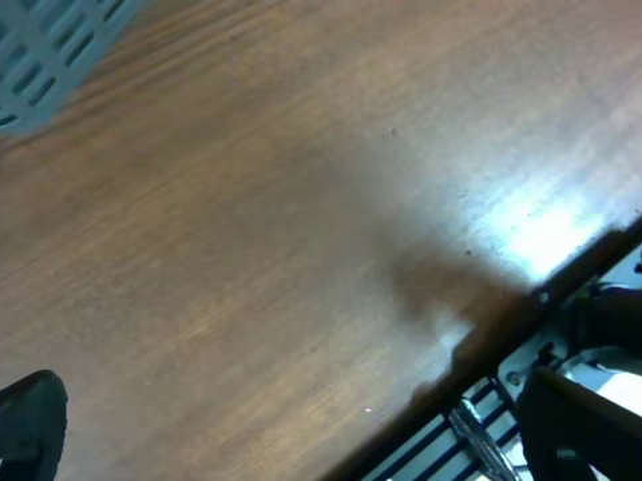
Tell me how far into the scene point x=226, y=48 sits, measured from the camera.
~326 millimeters.
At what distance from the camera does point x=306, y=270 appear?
~331 millimeters.
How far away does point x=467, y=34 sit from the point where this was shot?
~371 millimeters.
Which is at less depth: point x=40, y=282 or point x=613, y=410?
Point x=613, y=410.
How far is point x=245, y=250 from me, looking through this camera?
~322 millimeters.
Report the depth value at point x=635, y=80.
~406 millimeters.
